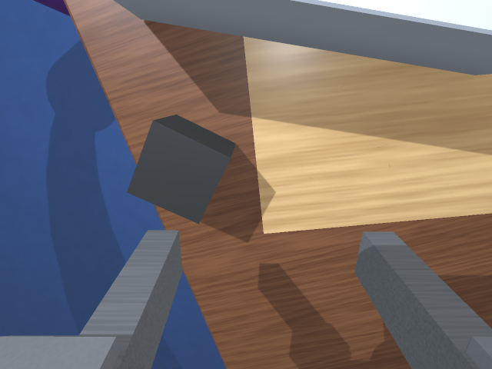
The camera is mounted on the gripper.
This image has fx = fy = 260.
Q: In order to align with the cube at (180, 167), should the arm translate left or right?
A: left
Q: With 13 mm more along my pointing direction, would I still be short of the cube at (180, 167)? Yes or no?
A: yes
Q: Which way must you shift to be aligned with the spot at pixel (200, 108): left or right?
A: left
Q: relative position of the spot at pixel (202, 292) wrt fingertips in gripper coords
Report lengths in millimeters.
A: left by 37; down by 74; forward by 59
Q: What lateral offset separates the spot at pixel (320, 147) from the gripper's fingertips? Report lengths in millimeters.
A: right by 32
